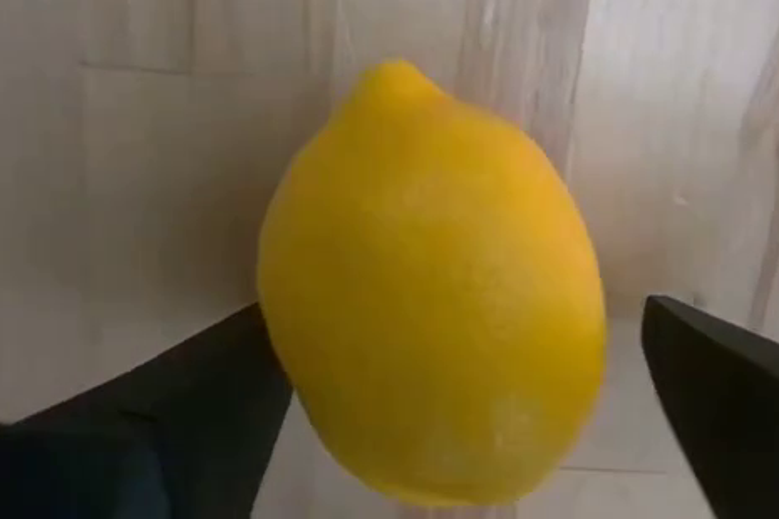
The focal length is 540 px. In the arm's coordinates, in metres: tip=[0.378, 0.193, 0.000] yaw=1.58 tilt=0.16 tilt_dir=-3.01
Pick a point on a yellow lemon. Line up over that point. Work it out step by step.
Yellow lemon: pixel (431, 293)
Where the gripper would land: (481, 312)
Error right in the image ≈ -0.009 m
Error up in the image ≈ 0.018 m
Image right, in the arm's axes = (cos(yaw), sin(yaw)) = (cos(1.58), sin(1.58)) = (-0.009, 1.000)
Image up, in the arm's axes = (-sin(yaw), cos(yaw)) = (-1.000, -0.009)
Move = error right * image right + error up * image up = -0.009 * (-0.009, 1.000) + 0.018 * (-1.000, -0.009) = (-0.018, -0.009) m
New position = tip + move = (0.378, 0.193) + (-0.018, -0.009) = (0.360, 0.184) m
Length of the move = sqrt((-0.018)^2 + (-0.009)^2) = 0.02012 m
Lined up already (within 0.02 m)? 0.02012 >= 0.02, so no
